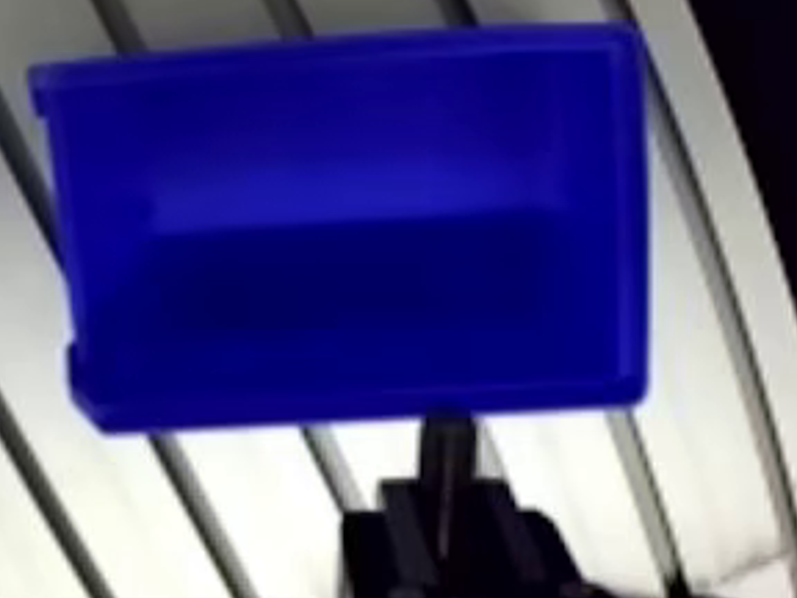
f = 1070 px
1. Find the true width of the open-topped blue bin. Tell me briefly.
It measures about 0.103 metres.
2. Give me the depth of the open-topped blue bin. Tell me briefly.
The camera is 0.339 metres from the open-topped blue bin.
